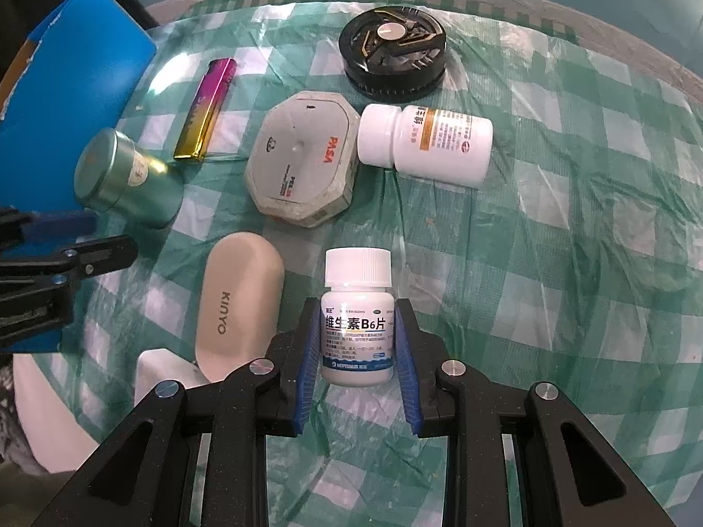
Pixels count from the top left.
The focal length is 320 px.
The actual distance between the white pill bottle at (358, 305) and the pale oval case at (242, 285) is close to 54 mm.
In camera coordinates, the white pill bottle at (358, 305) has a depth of 104 mm.
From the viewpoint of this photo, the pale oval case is 126 mm away.
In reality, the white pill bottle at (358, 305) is 25 mm wide.
